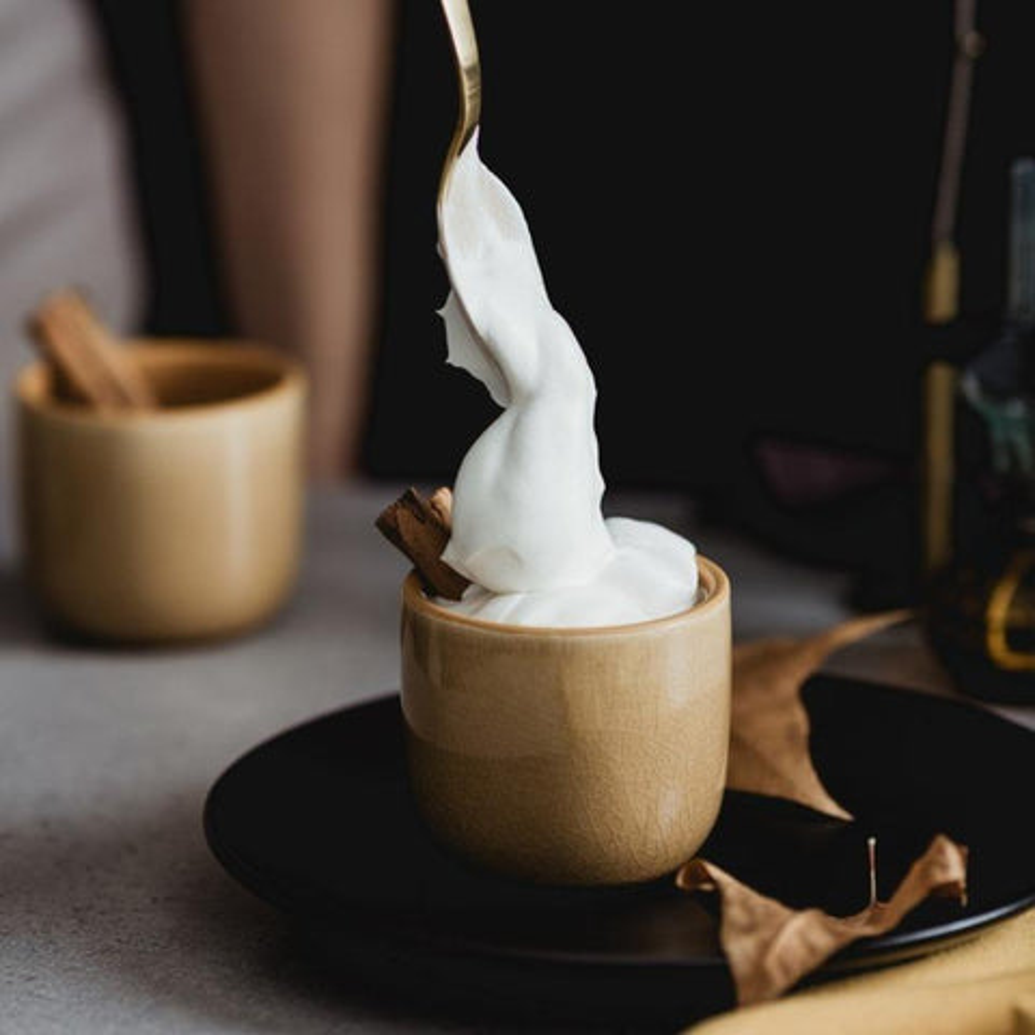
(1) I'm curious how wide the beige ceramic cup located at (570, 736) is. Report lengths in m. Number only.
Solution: 0.07
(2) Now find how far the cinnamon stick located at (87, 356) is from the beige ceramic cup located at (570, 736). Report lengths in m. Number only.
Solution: 0.33
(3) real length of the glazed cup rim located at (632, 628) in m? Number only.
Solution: 0.08
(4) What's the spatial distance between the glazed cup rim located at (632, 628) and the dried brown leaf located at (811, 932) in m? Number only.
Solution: 0.08
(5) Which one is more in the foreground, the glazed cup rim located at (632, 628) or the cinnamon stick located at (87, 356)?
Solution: glazed cup rim
